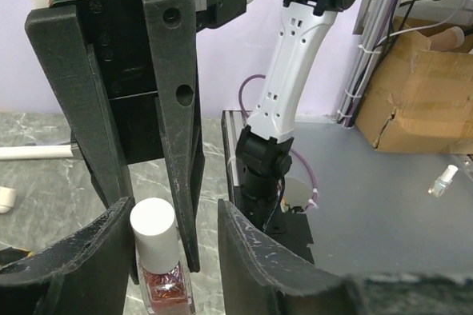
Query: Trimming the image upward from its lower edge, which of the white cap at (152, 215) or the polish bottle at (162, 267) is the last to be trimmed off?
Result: the white cap
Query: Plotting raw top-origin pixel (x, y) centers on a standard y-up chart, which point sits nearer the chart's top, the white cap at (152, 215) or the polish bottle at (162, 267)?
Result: the polish bottle
